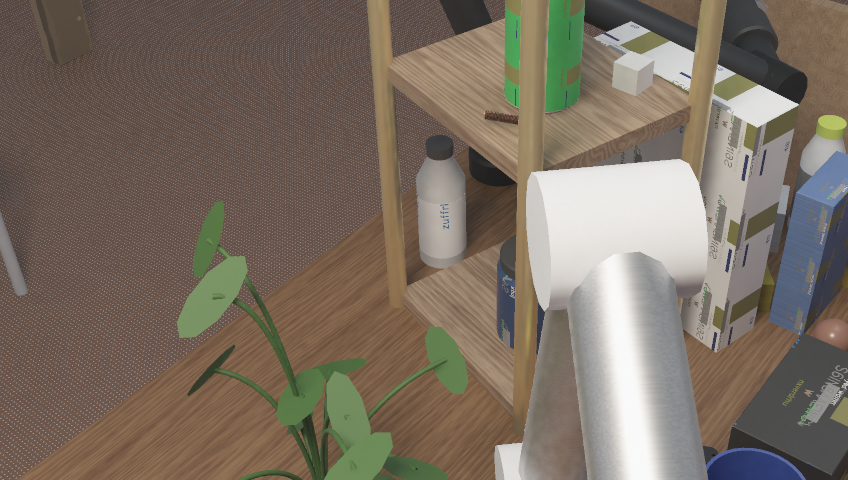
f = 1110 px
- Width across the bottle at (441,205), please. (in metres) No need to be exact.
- Best guess: 0.05 m.
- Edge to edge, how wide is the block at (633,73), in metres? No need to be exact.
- That'd be about 0.04 m.
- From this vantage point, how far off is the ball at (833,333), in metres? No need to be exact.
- Its depth is about 1.11 m.
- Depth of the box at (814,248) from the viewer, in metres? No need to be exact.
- I'd say 1.09 m.
